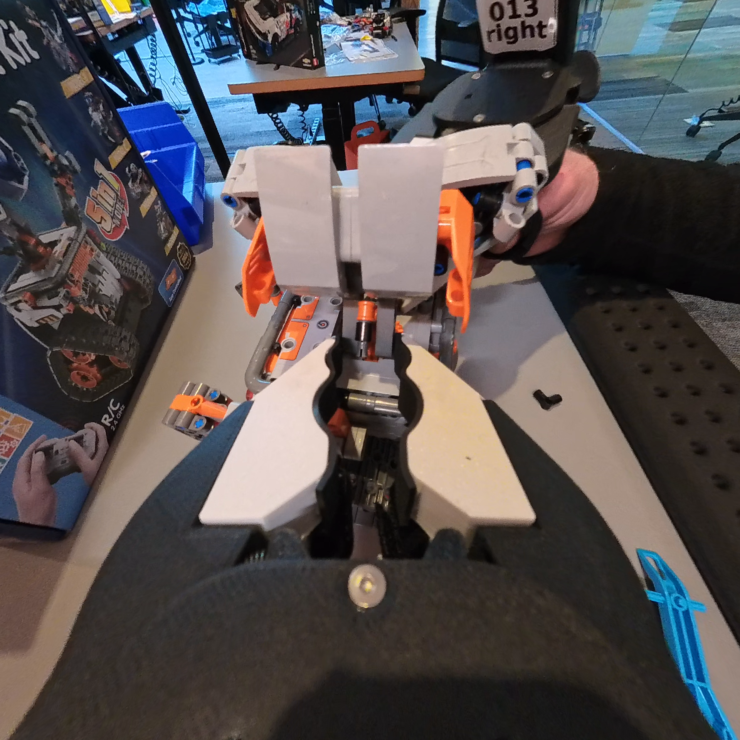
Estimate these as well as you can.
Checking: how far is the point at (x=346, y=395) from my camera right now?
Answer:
~5.2 in
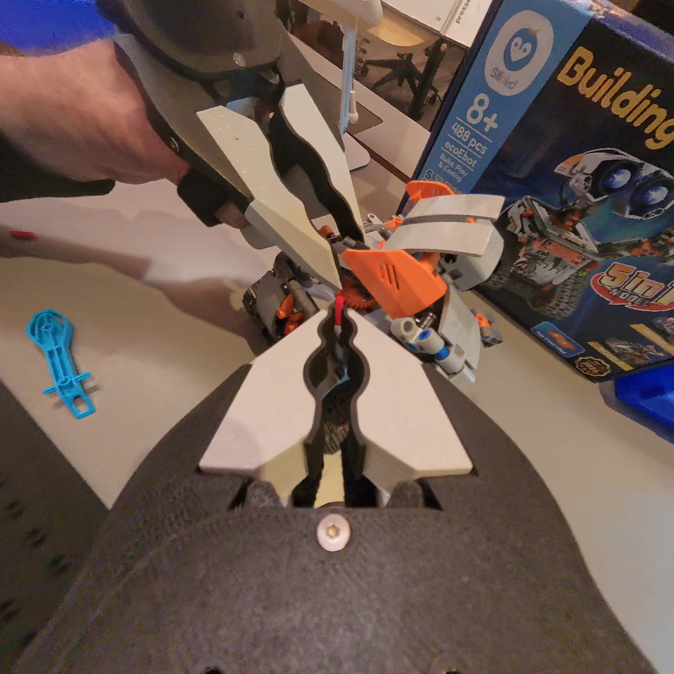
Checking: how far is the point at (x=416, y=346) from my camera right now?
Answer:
~5.0 in
